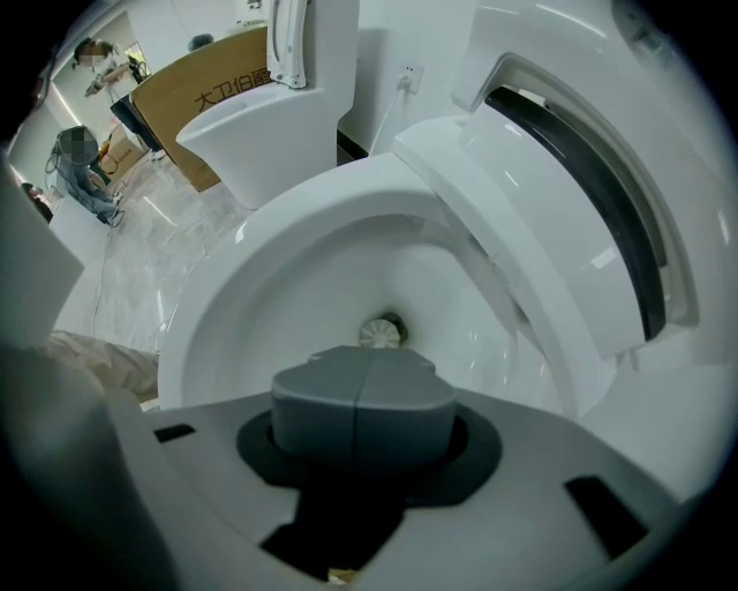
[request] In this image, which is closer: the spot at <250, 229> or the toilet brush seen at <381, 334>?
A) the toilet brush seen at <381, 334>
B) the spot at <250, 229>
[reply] B)
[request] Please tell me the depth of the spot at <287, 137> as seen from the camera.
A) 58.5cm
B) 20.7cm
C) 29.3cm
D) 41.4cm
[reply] D)
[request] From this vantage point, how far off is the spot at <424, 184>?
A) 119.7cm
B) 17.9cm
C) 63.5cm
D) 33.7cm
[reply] B)
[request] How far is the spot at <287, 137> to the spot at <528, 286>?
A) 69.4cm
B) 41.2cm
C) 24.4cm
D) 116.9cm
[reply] A)
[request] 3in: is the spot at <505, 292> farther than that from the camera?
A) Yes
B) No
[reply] A)
